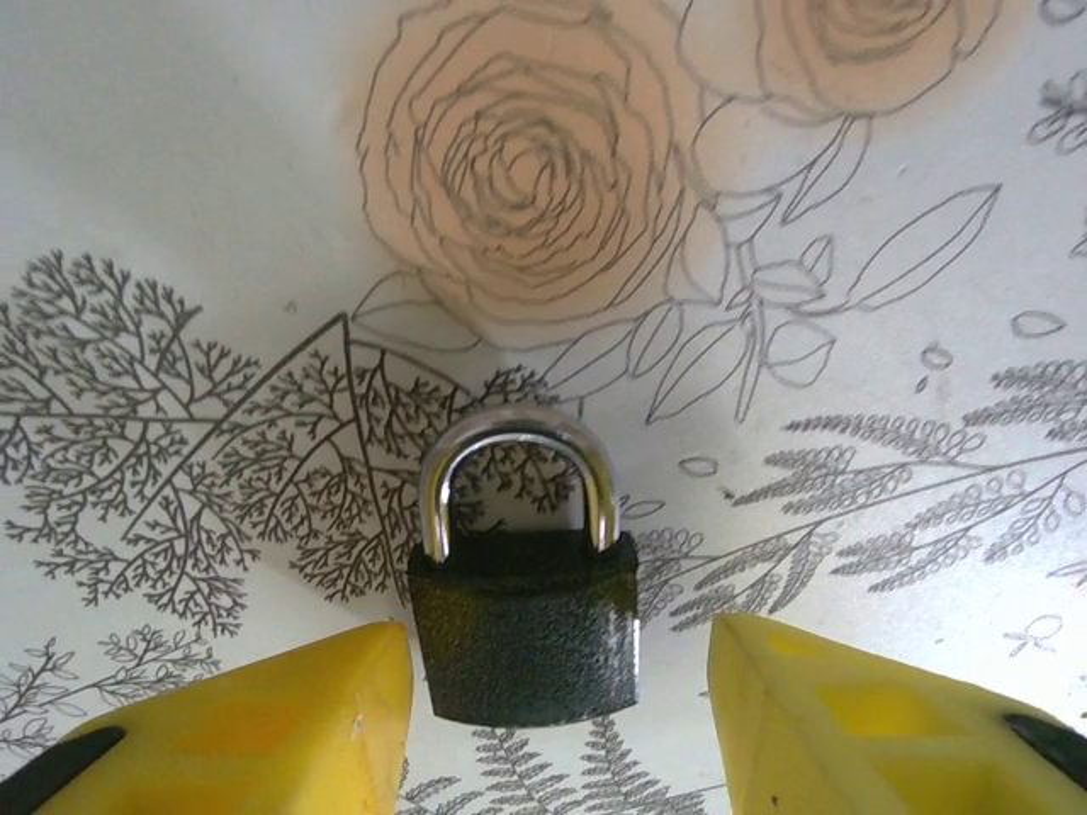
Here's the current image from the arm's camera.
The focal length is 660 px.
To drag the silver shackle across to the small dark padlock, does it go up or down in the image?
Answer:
down
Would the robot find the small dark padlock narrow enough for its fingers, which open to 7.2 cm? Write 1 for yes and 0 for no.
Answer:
1
